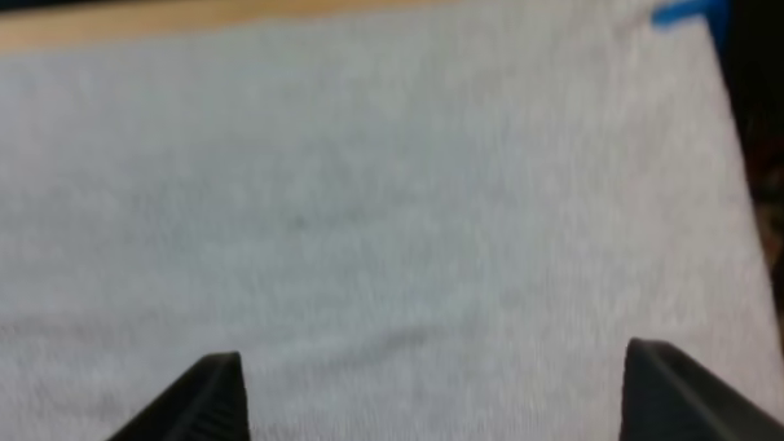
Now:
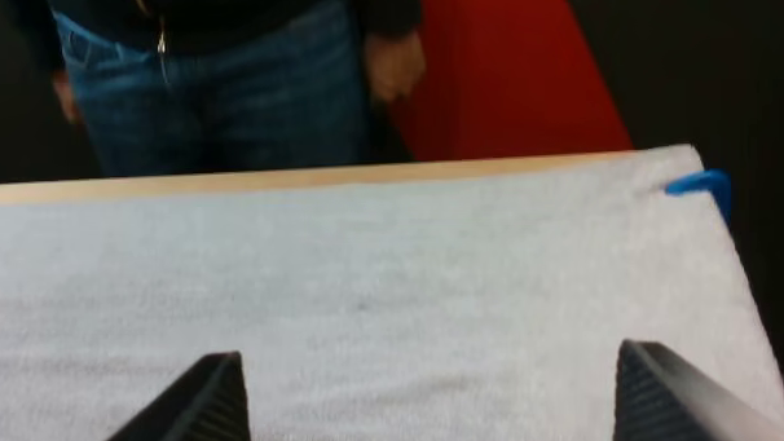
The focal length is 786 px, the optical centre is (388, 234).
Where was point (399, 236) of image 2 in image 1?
[333, 108]
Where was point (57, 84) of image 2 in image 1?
out of view
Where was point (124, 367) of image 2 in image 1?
[37, 326]
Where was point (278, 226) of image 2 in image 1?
[185, 97]
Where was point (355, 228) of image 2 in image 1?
[278, 97]
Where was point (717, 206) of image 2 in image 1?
[711, 43]
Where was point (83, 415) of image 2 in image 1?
[3, 397]
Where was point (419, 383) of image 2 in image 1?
[374, 336]
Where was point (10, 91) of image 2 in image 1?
out of view
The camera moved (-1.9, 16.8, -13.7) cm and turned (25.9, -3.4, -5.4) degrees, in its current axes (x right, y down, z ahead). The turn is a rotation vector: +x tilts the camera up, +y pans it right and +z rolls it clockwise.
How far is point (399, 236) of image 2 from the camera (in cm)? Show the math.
Match in image 1: (333, 108)
Lens distortion: small
With the camera's turn undone = (333, 108) rotated by (-25.9, 3.4, 5.4) degrees = (375, 468)
Parallax in y = 468 - 236 = 232 px
Pixels from centre = 468 - 234 = 234 px
Depth = (focal length × move down - pixels from centre × move ahead) / parallax = (786 × 16.8 - 234 × (-13.7)) / 232 = (13204.8 - (-3205.8)) / 232 = 16410.6 / 232 = 70.7 cm
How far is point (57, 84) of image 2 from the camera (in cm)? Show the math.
Match in image 1: out of view, so can't triangulate
Depth ≈ 97.6 cm
